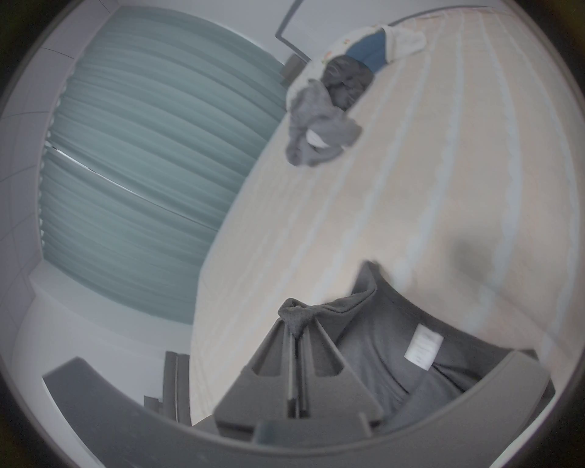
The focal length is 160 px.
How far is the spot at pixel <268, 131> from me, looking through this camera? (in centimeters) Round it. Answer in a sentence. Seen from the camera, the spot at pixel <268, 131> lies at a depth of 133 centimeters.
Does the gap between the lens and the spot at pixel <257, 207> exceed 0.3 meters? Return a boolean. True
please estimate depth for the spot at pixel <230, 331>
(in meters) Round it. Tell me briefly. The spot at pixel <230, 331> sits 0.37 meters from the camera.
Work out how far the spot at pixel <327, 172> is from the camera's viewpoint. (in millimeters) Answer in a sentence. The range from the camera to the spot at pixel <327, 172> is 292 millimeters.
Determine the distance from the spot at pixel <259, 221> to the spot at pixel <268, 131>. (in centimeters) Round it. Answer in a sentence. The distance of the spot at pixel <259, 221> from the spot at pixel <268, 131> is about 125 centimeters.
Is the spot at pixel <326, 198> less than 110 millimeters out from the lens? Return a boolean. False
